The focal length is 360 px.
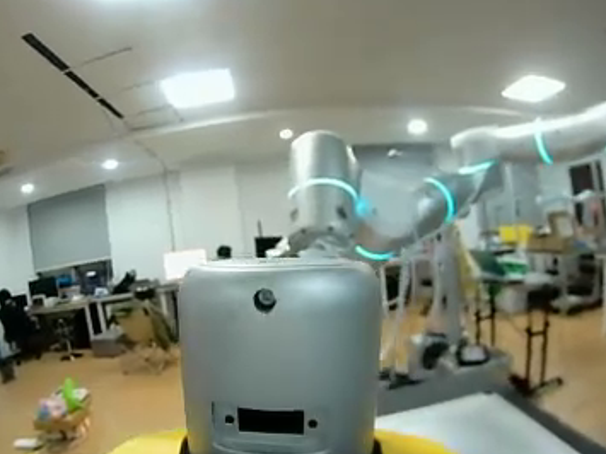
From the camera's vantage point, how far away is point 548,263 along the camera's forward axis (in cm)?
366.3

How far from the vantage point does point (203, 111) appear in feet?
12.005

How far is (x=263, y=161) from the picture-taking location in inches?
201.13

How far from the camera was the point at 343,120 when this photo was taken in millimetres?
4311

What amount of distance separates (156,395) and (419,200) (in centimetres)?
290.4

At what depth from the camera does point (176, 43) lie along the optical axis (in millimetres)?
2267

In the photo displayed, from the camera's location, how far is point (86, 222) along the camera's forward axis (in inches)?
186.99

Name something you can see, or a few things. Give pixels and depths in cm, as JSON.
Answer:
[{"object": "probe", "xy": [280, 401], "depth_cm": 7.0}]

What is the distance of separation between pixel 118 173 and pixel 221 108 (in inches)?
83.37

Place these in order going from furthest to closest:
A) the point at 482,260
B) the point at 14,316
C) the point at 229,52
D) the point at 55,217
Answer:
the point at 55,217, the point at 14,316, the point at 229,52, the point at 482,260

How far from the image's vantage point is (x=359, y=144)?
528.7 cm

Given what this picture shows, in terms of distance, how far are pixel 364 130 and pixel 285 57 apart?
220.0 cm

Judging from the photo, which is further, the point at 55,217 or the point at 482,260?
the point at 55,217

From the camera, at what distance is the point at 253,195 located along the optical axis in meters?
5.043

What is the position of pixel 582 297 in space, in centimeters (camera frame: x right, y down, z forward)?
(330.9, 68.9, 326.3)

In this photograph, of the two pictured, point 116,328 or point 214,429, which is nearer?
point 214,429

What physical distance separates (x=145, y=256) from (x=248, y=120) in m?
2.465

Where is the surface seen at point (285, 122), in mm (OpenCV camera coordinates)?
(-192, -1248, 4160)
